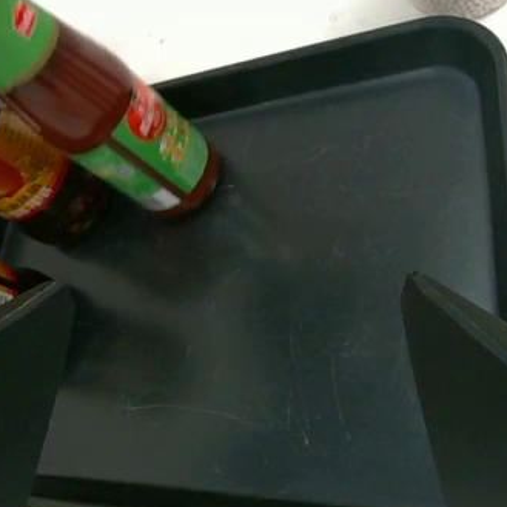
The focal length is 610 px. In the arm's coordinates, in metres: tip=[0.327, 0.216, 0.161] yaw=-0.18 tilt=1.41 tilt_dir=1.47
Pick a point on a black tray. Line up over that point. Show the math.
Black tray: pixel (238, 398)
Where the gripper would land: (393, 402)
Offset right in the picture ≈ -0.075 m
Offset up in the picture ≈ 0.010 m
Picture right, in the arm's axes = (cos(yaw), sin(yaw)) = (cos(-0.18), sin(-0.18)) = (0.984, -0.179)
Picture up, in the arm's axes = (-sin(yaw), cos(yaw)) = (0.179, 0.984)
Move = offset right × picture right + offset up × picture up = -0.075 × (0.984, -0.179) + 0.010 × (0.179, 0.984) = (-0.072, 0.023) m
New position = tip + move = (0.327, 0.216) + (-0.072, 0.023) = (0.255, 0.239) m
Length of the move = √((-0.072)² + 0.023²) = 0.076 m
Lined up to begin with (within 0.02 m)? 0.076 ≥ 0.02, so no
